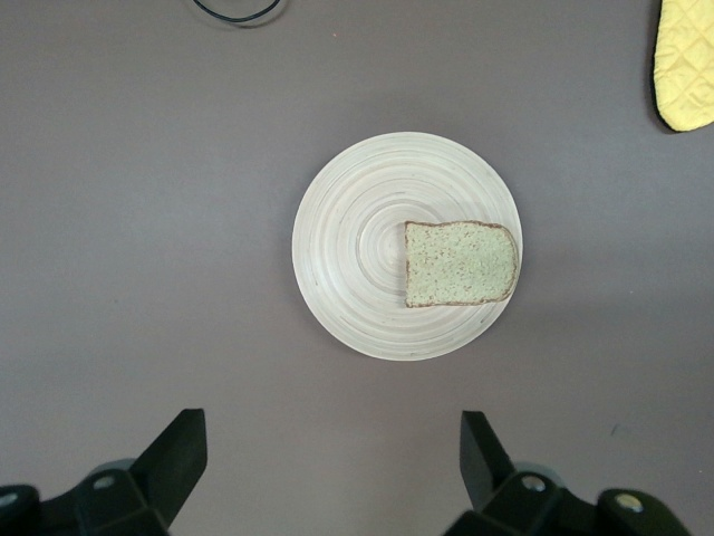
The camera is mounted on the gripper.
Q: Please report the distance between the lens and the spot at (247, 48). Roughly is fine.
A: 59 centimetres
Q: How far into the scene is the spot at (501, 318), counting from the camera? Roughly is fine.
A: 61 centimetres
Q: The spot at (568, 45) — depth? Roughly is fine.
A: 57 centimetres
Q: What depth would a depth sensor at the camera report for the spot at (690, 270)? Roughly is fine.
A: 59 centimetres
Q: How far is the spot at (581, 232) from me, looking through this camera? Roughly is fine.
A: 60 centimetres
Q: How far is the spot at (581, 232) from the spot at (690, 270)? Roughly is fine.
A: 16 centimetres
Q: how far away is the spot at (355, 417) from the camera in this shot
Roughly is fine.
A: 63 centimetres
